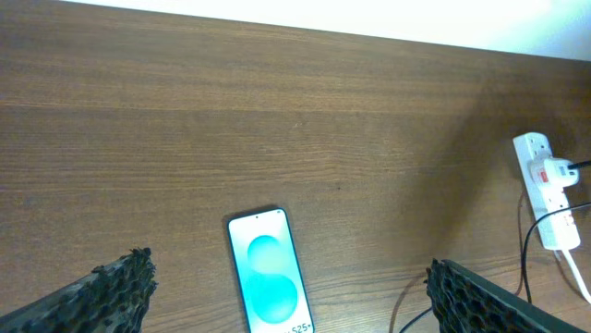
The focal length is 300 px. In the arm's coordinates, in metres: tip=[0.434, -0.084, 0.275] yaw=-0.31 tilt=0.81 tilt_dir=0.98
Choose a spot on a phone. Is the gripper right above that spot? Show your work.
Phone: at (261, 243)
Where the gripper would land: (226, 266)
Offset right in the image ≈ 0.040 m
Offset up in the image ≈ 0.026 m
Image right, in the arm's axes = (cos(yaw), sin(yaw)) = (cos(-0.31), sin(-0.31)) = (0.952, -0.305)
Image up, in the arm's axes = (-sin(yaw), cos(yaw)) = (0.305, 0.952)
Move = offset right × image right + offset up × image up = 0.040 × (0.952, -0.305) + 0.026 × (0.305, 0.952) = (0.046, 0.013) m
Goal = tip + move = (0.434, -0.084) + (0.046, 0.013) = (0.480, -0.071) m
Distance to move = √(0.046² + 0.013²) = 0.048 m
Lined up (within 0.02 m)? 0.048 ≥ 0.02, so no
